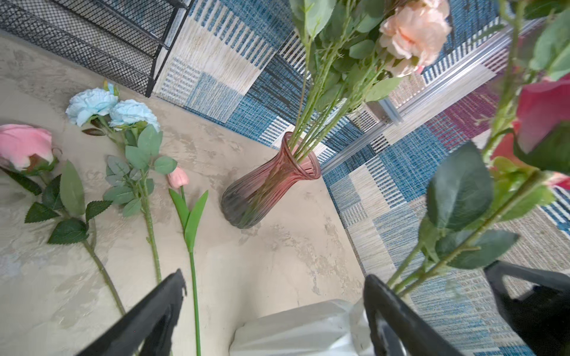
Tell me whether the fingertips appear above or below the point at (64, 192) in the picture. In the picture, the fingertips are below the point at (64, 192).
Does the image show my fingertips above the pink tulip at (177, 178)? No.
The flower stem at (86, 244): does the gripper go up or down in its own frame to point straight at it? You'd move down.
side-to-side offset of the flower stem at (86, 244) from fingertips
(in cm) Roughly 25.1 centimetres left.
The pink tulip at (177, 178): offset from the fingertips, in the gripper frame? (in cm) It's 18.7 centimetres left, 9.3 centimetres down and 27.2 centimetres forward.
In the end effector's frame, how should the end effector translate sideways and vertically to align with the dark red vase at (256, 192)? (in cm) Go 3.9 centimetres left and 12.4 centimetres down.
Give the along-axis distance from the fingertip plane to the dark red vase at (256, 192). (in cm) 27.8 centimetres ahead.
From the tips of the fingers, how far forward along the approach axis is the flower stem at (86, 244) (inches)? The flower stem at (86, 244): 5.3 inches.
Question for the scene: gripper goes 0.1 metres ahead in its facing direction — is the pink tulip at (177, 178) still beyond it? Yes.
